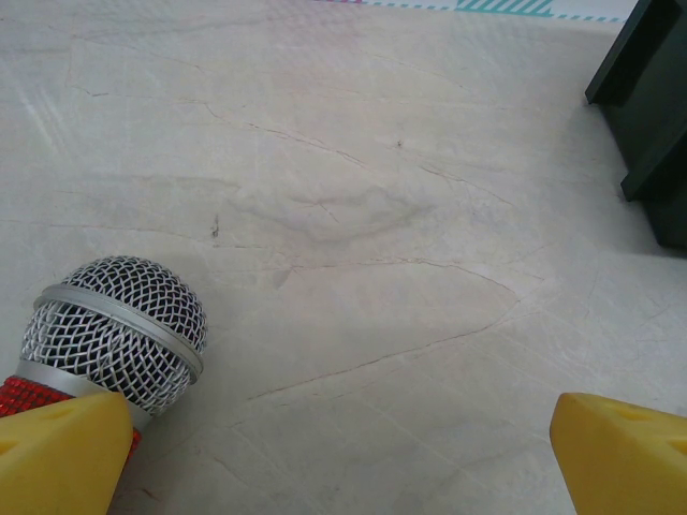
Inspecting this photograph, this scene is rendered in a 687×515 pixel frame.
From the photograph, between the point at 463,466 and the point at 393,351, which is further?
the point at 393,351

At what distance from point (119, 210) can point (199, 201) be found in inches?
1.45

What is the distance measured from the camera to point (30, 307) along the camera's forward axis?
0.540 feet

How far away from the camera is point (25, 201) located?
0.199m

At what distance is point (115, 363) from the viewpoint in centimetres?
10.9

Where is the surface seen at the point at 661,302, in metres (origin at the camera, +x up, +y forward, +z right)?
(-0.019, 0.184, 0.143)

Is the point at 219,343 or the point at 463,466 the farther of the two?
the point at 219,343

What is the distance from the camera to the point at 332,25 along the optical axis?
12.92 inches

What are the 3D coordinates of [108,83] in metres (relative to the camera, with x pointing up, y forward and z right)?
(0.111, 0.263, -0.144)

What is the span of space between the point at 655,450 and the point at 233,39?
0.331 m

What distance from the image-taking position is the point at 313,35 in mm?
316

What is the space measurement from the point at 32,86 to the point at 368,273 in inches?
9.49

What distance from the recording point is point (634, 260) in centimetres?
19.8

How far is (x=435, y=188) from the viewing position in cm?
22.0

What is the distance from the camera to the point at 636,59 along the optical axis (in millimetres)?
238

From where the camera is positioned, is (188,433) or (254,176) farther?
(254,176)

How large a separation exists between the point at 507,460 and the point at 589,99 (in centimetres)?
24.0

